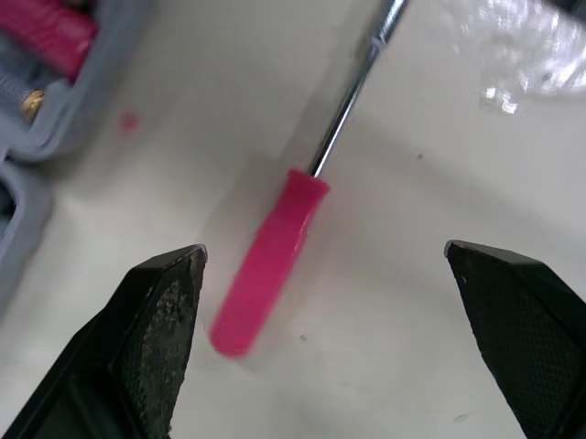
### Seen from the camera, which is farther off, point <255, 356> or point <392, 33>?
point <255, 356>

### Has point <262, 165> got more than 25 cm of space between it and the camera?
No.

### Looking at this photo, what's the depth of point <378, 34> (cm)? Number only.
13.3

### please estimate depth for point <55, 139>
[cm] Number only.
14.3

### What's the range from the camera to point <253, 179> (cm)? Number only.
14.5

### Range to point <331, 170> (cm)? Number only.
14.1

